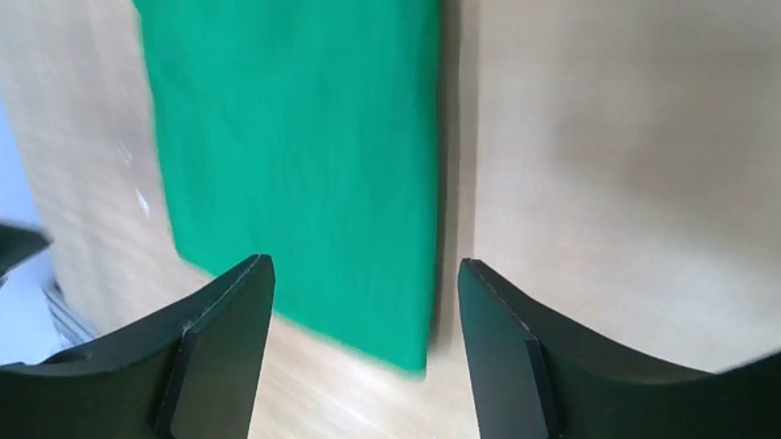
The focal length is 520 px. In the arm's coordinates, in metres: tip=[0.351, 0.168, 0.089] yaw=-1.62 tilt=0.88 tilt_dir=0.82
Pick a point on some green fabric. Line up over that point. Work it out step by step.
Green fabric: at (286, 4)
Where the gripper would land: (492, 205)
Error right in the picture ~ -0.097 m
Error up in the picture ~ 0.073 m
Picture right, in the arm's axes = (cos(yaw), sin(yaw)) = (cos(-1.62), sin(-1.62)) = (-0.049, -0.999)
Picture up, in the arm's axes = (-sin(yaw), cos(yaw)) = (0.999, -0.049)
Move = error right * picture right + error up * picture up = -0.097 * (-0.049, -0.999) + 0.073 * (0.999, -0.049) = (0.078, 0.093) m
Goal = tip + move = (0.351, 0.168) + (0.078, 0.093) = (0.429, 0.261) m
Length of the move = sqrt(0.078**2 + 0.093**2) = 0.121 m
Lined up to begin with (within 0.02 m)? 0.121 >= 0.02, so no
